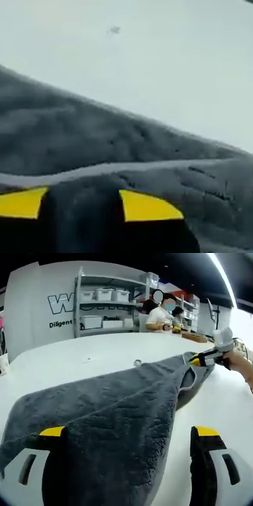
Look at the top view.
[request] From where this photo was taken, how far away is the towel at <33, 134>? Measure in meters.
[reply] About 0.155 m from the camera.
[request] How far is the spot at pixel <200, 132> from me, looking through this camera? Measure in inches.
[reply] It's about 8.0 in away.
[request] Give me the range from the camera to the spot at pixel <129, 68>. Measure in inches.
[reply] 9.7 in, roughly.
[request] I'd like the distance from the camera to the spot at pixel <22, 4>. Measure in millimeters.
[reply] 312 mm, roughly.
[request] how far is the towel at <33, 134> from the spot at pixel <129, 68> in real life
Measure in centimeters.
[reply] Close to 12.5 cm.
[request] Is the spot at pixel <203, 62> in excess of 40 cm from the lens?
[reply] Nope
